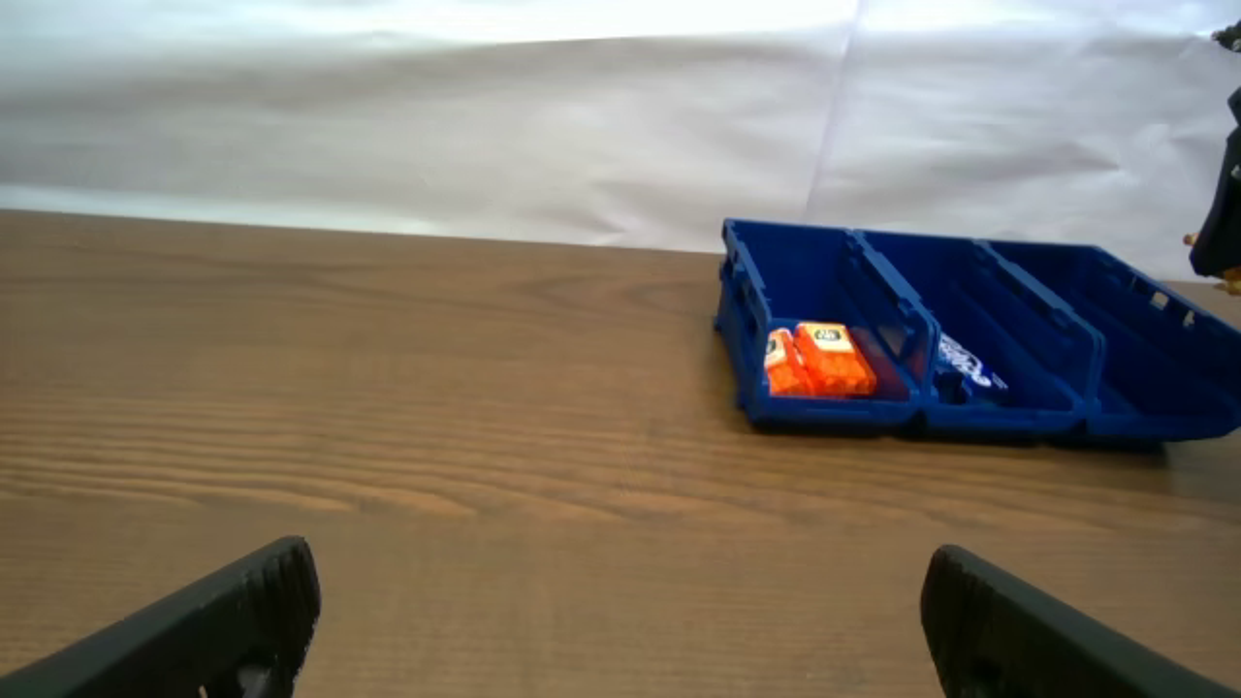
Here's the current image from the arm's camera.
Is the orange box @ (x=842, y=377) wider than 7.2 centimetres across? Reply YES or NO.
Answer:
NO
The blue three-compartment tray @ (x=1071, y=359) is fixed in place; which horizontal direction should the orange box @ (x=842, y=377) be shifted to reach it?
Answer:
Right
